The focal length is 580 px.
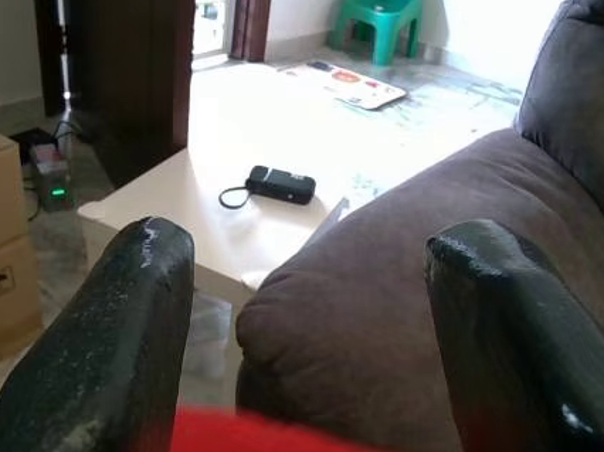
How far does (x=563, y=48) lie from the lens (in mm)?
831

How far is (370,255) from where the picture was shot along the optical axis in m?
0.523

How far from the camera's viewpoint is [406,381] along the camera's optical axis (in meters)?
0.427

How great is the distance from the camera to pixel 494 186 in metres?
0.704

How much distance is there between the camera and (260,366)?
476 millimetres

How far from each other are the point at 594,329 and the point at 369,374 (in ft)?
1.227

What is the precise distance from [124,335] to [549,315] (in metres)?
0.050

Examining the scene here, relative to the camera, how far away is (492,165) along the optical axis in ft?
2.517

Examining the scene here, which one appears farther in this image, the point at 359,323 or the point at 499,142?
the point at 499,142

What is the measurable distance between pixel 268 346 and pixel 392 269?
127mm

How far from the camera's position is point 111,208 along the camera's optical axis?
921mm

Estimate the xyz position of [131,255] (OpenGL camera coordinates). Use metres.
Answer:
(-0.025, -0.004, -0.082)

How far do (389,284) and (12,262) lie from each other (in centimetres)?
78.5

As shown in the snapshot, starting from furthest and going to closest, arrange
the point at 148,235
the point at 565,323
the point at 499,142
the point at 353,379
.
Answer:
the point at 499,142 → the point at 353,379 → the point at 148,235 → the point at 565,323

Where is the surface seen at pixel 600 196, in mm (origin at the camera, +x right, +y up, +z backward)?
(400, 40, -790)

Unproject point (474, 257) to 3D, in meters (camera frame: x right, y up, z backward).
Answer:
(0.026, -0.005, -0.088)

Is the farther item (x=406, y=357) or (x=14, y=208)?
(x=14, y=208)

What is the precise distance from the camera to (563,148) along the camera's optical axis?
81.9 centimetres

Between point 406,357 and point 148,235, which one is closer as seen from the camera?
point 148,235

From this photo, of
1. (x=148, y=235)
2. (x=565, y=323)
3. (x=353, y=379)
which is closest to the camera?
(x=565, y=323)

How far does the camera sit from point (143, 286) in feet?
0.243

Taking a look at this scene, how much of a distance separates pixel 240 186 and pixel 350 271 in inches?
21.80

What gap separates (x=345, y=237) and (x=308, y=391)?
16.4cm
